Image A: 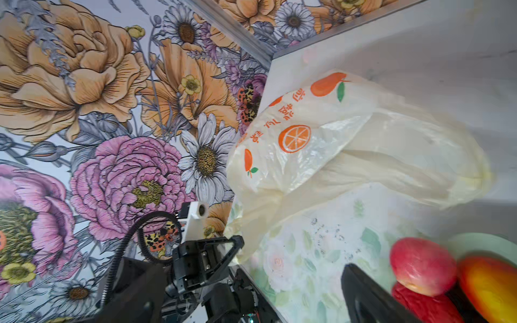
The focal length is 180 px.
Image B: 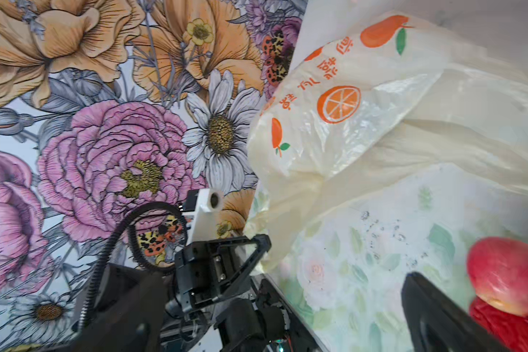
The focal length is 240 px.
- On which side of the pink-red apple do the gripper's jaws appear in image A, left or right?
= left
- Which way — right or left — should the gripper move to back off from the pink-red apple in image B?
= left
